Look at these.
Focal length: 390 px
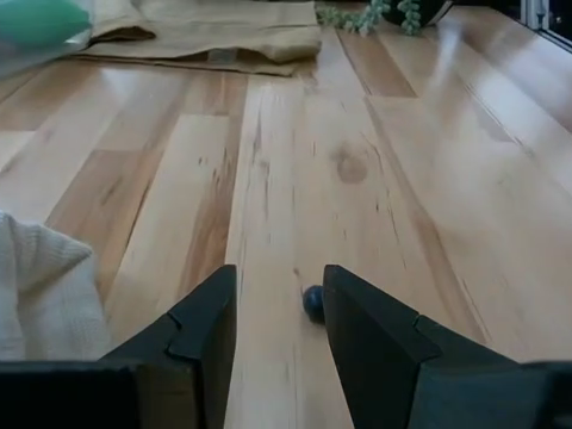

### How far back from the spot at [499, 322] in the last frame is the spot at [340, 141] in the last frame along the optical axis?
9.6 centimeters

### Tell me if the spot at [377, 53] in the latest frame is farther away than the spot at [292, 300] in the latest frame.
yes

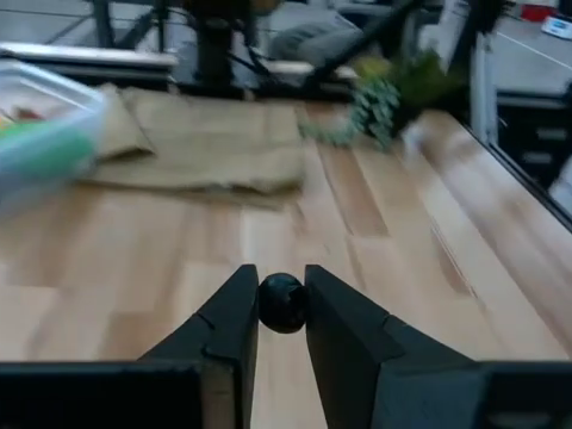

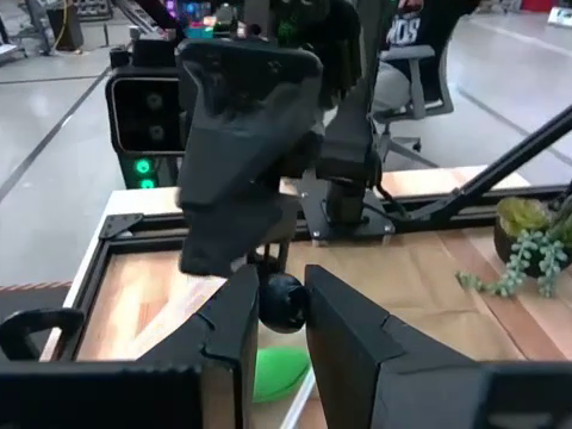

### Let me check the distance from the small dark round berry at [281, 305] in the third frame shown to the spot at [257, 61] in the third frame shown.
10.6 centimeters

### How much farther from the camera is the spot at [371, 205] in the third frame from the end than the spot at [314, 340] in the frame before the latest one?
10.7 centimeters

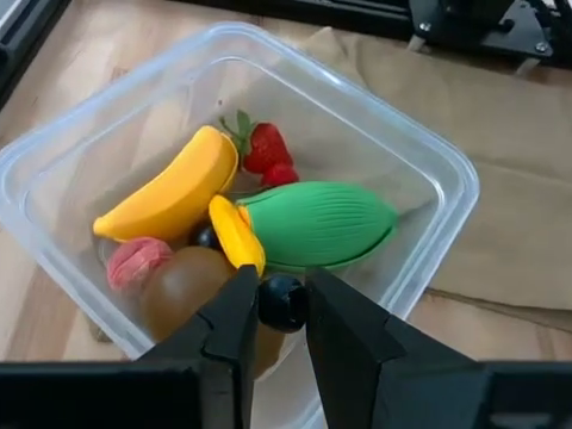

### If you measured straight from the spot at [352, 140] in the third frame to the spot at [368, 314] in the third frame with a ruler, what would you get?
46.1 centimeters

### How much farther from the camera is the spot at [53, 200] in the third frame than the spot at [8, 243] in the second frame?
198.2 centimeters

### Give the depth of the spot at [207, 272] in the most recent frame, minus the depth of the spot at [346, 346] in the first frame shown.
7.5 centimeters

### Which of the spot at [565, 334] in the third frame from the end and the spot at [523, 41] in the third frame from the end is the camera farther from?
the spot at [523, 41] in the third frame from the end

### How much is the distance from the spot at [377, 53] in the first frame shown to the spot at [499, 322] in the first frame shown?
30.0 centimeters

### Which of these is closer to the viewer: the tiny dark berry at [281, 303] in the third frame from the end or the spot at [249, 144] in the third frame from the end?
the tiny dark berry at [281, 303] in the third frame from the end

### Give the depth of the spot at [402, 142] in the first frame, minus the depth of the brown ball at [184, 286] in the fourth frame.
8.6 centimeters

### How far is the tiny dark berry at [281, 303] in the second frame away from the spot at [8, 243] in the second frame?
28.2 centimeters

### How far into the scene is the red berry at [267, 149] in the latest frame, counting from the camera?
23.0 centimeters

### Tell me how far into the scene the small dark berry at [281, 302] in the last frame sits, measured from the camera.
10.0 centimeters

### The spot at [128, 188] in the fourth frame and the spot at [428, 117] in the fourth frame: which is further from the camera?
the spot at [428, 117] in the fourth frame

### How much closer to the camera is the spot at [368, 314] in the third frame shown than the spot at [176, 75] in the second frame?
47.1 centimeters

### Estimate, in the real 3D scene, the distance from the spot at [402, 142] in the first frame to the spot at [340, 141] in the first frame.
3.9 centimeters

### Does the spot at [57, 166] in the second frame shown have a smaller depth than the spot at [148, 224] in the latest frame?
no

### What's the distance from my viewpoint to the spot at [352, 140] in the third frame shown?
51.7 centimeters

